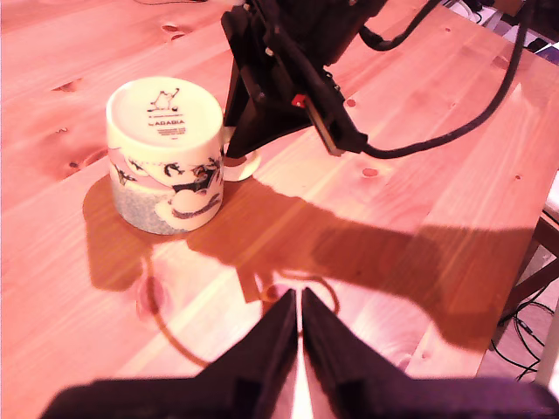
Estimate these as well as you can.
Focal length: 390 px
<question>How wide does the hand have to open to take the coffee cup? Roughly is fine. Reply in plain English.</question>
<answer>I'd put it at 4 inches.</answer>
<question>I'd like the distance from the camera to the coffee cup. Roughly is fine. Reply in plain English.</question>
<answer>I'd say 9 inches.</answer>
